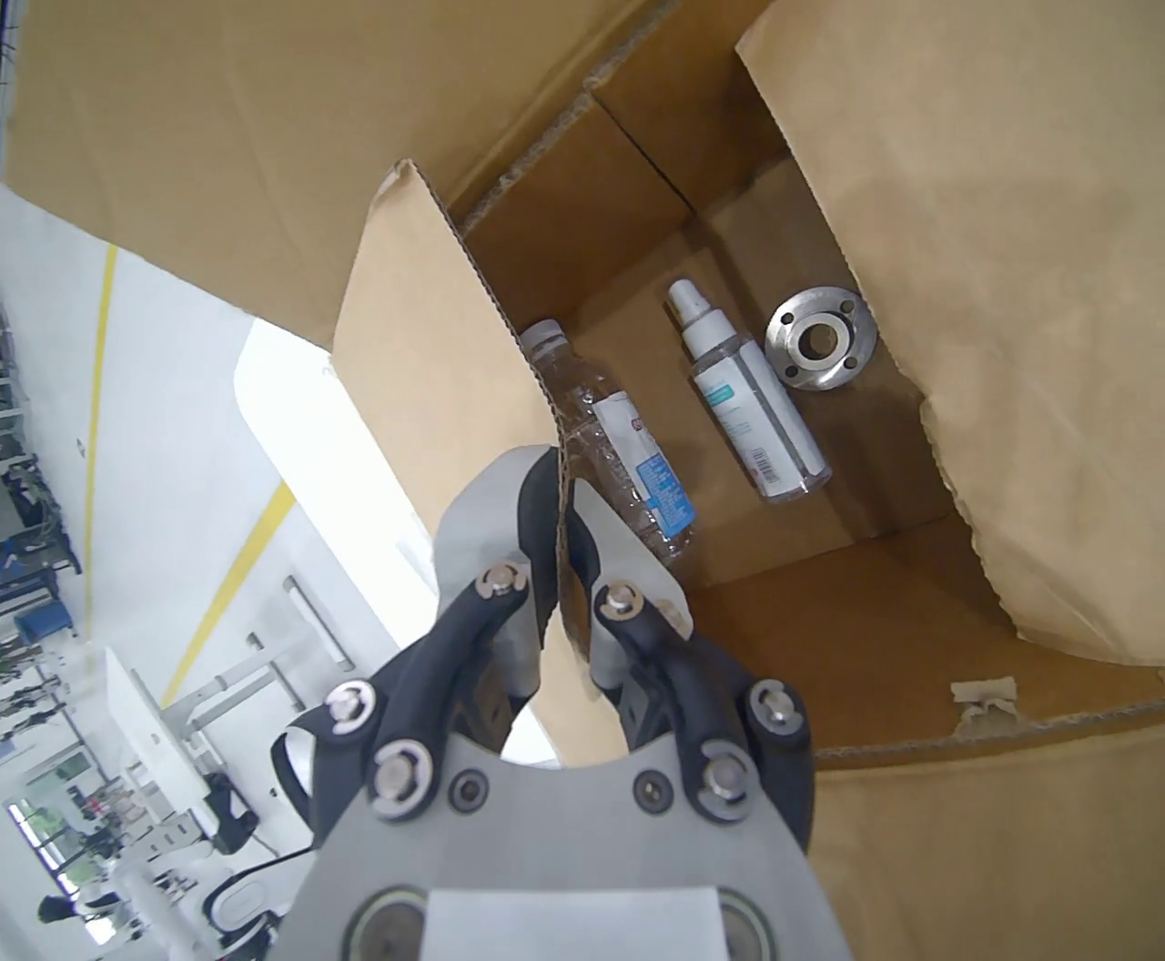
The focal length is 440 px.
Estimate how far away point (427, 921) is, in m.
0.05
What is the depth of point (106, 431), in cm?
238.0
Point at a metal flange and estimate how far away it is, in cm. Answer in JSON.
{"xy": [820, 338], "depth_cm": 23.9}
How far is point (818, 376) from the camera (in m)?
0.23
